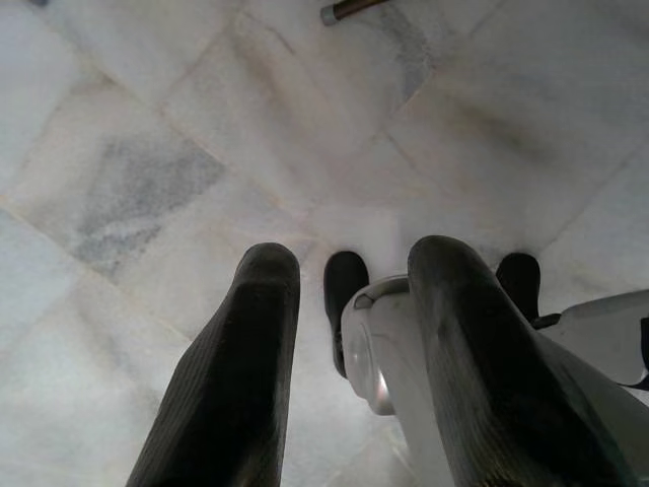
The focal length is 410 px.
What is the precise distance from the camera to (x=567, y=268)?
65.2cm

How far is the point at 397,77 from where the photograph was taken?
2.067 ft

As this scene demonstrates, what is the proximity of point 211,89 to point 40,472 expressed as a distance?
647 mm

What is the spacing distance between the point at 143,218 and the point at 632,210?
766mm

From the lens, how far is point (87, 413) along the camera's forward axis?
637 mm

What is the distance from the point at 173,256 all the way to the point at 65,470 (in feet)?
1.24

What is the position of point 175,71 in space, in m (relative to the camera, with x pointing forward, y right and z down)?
(0.618, -0.228, -0.258)

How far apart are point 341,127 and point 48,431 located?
2.142 ft

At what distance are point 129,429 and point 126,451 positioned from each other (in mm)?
36

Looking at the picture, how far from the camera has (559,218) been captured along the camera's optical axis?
0.65m

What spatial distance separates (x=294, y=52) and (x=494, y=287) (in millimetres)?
620

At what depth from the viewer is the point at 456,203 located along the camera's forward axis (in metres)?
0.64

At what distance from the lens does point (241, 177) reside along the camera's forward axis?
628mm

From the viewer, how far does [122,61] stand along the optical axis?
61.4cm

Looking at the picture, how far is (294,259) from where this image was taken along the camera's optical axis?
11.3 centimetres

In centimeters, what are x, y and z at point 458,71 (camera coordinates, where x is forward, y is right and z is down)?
(63.3, 20.2, -26.4)

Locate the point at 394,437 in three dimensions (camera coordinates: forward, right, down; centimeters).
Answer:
(64.9, 10.6, 30.8)

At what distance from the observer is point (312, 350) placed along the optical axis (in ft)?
2.10
